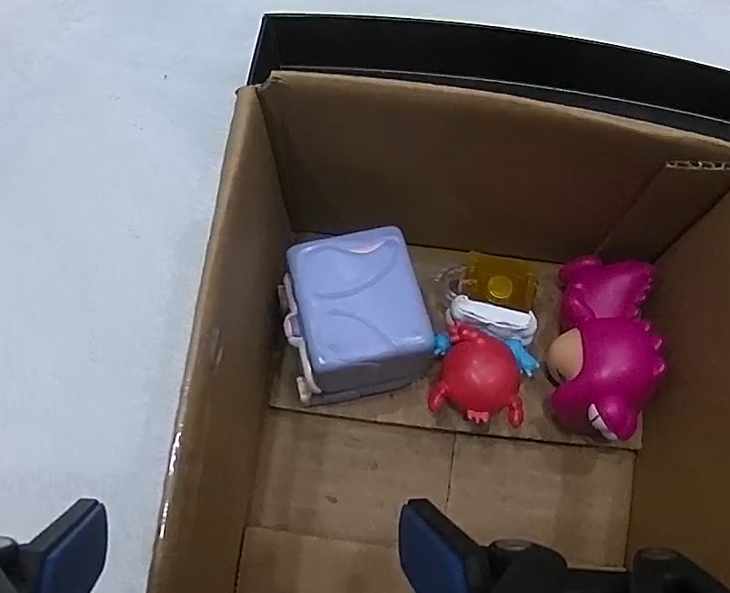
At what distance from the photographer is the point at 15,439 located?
0.233 metres

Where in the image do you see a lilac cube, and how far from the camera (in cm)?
(355,315), 19.6 cm

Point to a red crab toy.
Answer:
(478,377)

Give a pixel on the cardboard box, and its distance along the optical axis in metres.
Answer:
[213,329], 0.155 metres

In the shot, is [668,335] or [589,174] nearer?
[589,174]

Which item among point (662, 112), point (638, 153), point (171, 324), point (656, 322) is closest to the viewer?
point (638, 153)

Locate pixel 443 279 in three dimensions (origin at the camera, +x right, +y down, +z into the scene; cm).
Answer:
(2.7, -0.6, 23.2)

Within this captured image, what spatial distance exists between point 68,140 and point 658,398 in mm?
267

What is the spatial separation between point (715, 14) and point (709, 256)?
0.664ft

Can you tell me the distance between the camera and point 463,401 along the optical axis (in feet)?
0.686

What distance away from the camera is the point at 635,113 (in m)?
0.281

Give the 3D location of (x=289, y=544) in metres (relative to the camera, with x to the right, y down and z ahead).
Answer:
(-0.024, 0.085, 0.217)

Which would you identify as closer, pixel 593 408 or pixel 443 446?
pixel 593 408

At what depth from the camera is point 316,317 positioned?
0.195 metres

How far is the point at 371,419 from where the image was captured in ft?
0.748

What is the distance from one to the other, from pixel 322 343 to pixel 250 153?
58mm

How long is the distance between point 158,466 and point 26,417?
6.0cm

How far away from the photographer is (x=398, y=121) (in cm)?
18.1

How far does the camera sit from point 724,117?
0.278m

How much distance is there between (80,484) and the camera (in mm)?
229
